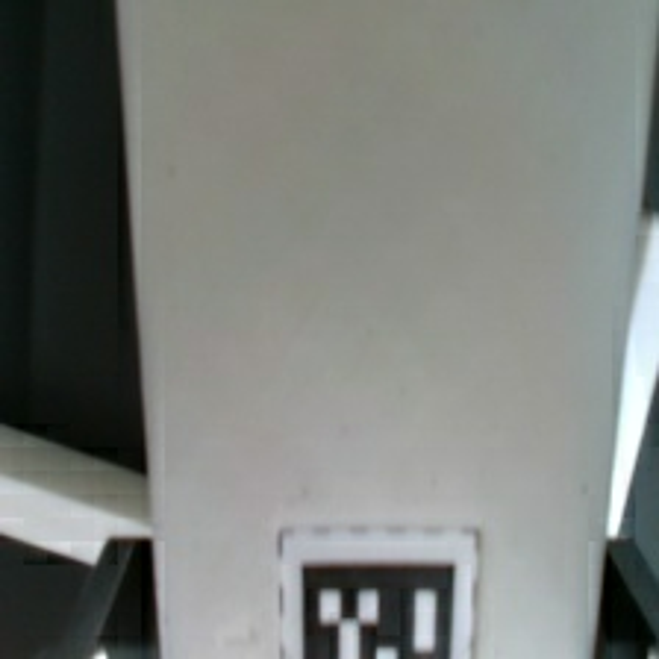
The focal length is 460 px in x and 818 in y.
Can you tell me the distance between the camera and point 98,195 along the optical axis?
0.26 m

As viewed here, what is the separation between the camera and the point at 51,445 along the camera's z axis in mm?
276

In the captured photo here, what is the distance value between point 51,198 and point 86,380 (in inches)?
2.38

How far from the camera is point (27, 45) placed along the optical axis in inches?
9.55

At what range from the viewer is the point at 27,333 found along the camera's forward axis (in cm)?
26.7

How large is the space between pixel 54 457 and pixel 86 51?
0.13 meters

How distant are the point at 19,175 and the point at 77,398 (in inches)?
3.00

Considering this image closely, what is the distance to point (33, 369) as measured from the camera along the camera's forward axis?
270mm

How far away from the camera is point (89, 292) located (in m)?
0.26

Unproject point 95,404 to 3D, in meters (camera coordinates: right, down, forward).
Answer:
(-0.140, 0.027, 0.274)

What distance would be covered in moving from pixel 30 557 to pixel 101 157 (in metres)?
0.15

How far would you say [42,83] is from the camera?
246 millimetres

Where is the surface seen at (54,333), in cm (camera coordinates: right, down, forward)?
(-16.0, 0.3, 26.7)

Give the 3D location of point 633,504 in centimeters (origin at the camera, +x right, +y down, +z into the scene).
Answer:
(18.5, 6.3, 28.7)

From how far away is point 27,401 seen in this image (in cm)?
27.3

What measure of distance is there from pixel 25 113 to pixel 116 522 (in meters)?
0.14

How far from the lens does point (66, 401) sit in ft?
0.90
